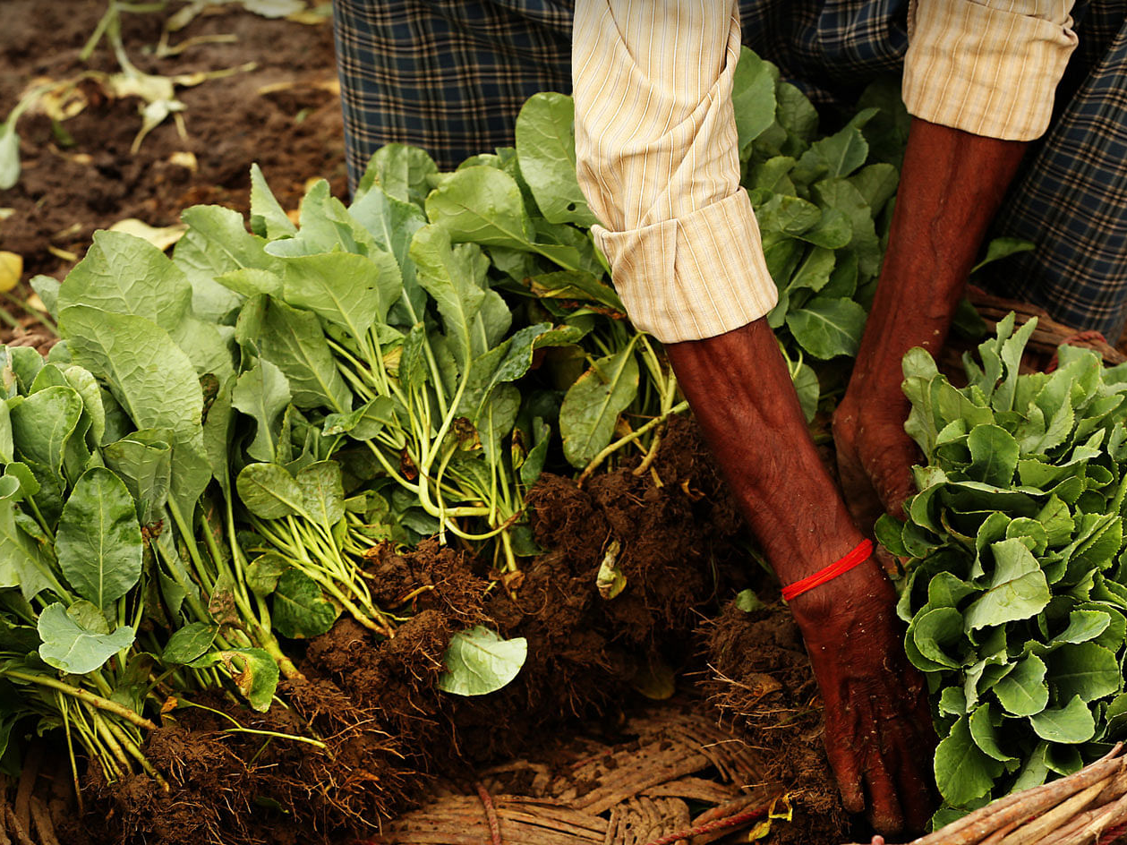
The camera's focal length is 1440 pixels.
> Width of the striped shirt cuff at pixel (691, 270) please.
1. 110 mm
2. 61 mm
1
